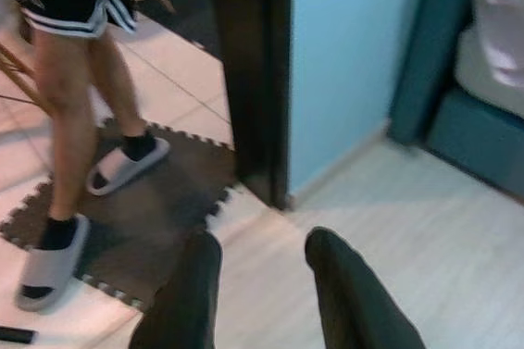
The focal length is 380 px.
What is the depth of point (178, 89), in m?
1.324
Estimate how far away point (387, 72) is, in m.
0.921
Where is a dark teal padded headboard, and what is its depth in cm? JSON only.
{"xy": [430, 75], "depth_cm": 90.4}
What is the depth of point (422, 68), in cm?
91.1
